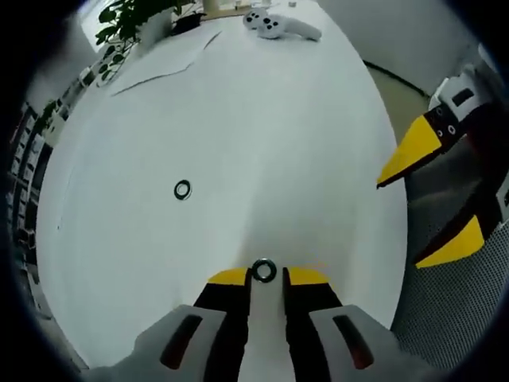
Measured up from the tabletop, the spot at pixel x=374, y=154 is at 0.0 inches.
